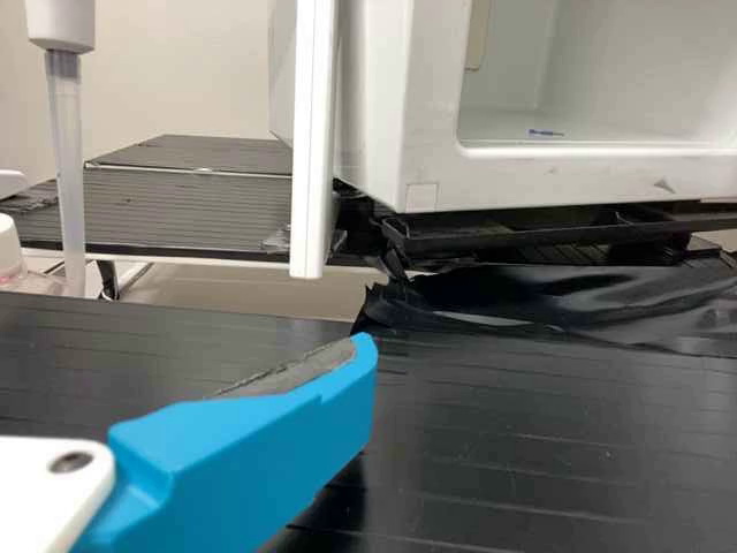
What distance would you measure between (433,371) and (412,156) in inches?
4.43

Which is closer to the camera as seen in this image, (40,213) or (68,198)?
(68,198)

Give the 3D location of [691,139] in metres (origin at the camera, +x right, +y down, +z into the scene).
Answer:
(0.264, -0.111, 0.426)

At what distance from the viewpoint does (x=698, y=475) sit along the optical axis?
0.191m

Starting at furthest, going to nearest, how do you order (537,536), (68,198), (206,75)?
(206,75) > (68,198) > (537,536)

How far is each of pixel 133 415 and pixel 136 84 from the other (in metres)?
0.898

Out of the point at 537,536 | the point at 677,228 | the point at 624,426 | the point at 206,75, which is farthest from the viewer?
the point at 206,75

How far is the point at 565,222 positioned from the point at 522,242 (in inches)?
1.84

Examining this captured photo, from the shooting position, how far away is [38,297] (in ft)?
0.901

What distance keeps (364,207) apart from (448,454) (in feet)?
0.667

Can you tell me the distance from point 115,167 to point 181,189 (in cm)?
12.6

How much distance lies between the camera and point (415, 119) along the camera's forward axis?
265 millimetres

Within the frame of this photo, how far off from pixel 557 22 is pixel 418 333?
435mm

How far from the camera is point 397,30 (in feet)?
0.821

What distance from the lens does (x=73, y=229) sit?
0.289m

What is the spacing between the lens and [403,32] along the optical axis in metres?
0.247

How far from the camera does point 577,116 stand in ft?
1.720

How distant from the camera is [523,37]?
54.6 centimetres

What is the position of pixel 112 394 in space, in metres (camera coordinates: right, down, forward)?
(-0.100, 0.047, 0.204)

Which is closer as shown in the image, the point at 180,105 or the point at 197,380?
the point at 197,380

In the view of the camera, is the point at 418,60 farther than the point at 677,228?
No

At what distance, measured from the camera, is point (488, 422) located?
21.0 centimetres

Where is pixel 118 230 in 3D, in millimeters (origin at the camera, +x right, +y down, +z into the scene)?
(-178, -32, 372)
